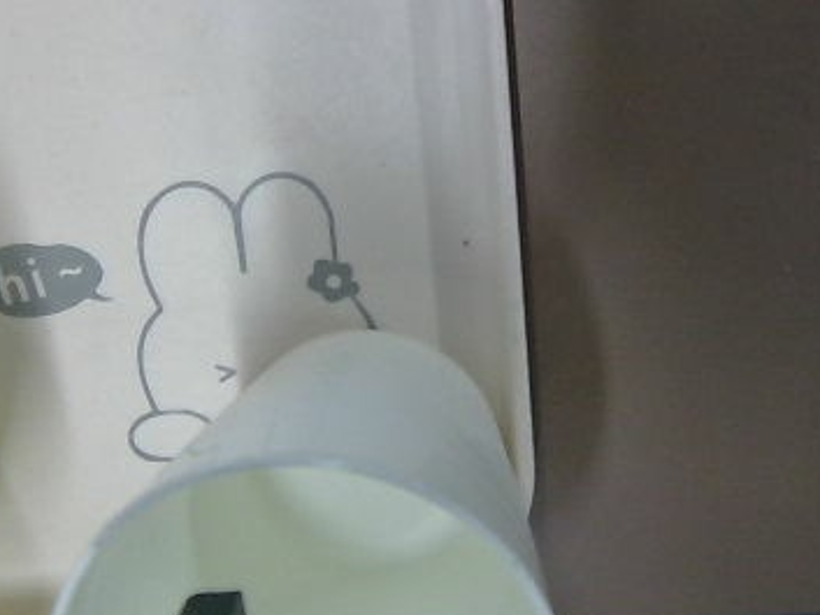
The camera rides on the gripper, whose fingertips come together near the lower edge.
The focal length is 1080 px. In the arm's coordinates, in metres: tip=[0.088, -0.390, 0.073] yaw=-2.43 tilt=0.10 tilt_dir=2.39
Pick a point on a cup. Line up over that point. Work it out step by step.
Cup: pixel (349, 495)
Where the gripper would land: (557, 408)
Error right in the picture ≈ -0.047 m
Error up in the picture ≈ -0.020 m
Picture right, in the arm's axes = (cos(yaw), sin(yaw)) = (cos(-2.43), sin(-2.43)) = (-0.757, -0.653)
Picture up, in the arm's axes = (-sin(yaw), cos(yaw)) = (0.653, -0.757)
Move = error right × picture right + error up × picture up = -0.047 × (-0.757, -0.653) + (-0.020) × (0.653, -0.757) = (0.023, 0.046) m
Goal = tip + move = (0.088, -0.390) + (0.023, 0.046) = (0.111, -0.344) m
Distance to move = √(0.023² + 0.046²) = 0.051 m
Lined up before the move (within 0.02 m)? 0.051 ≥ 0.02, so no
